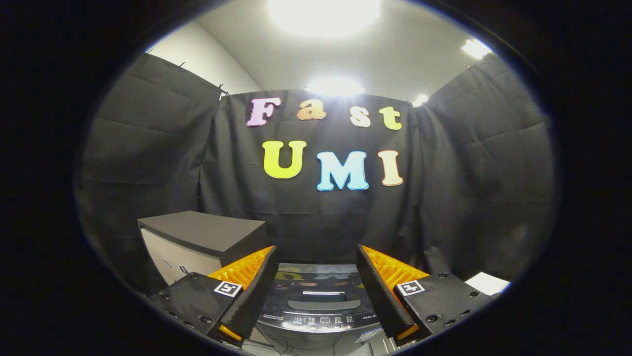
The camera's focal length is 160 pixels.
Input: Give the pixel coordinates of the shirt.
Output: I'd need a view that shows the shirt, and this one doesn't.
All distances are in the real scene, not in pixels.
Input: Estimate the distance that separates the spot at pixel (280,204) and the spot at pixel (322,272).
Output: Best guess: 65.8 centimeters.
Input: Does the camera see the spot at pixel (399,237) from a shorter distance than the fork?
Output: I can't find the fork in this picture.
Input: Distance of the glossy lid from the lens?
Output: I'd estimate 45.7 centimeters.
Input: the depth at the spot at pixel (288,124)?
Output: 115.5 centimeters, roughly.
